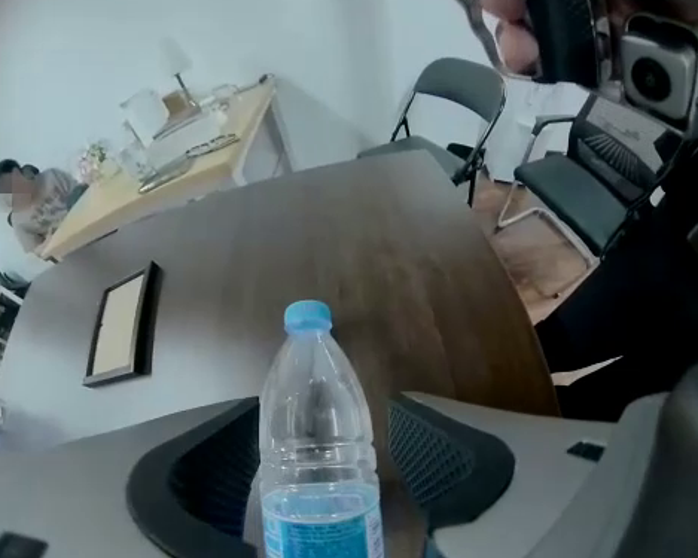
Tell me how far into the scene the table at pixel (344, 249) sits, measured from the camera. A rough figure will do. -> 231 millimeters
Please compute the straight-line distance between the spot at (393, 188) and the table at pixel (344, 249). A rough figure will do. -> 117 millimeters
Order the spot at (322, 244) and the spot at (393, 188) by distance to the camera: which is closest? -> the spot at (322, 244)
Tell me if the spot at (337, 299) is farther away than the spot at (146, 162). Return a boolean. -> false
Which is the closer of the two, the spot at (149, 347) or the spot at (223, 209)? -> the spot at (149, 347)
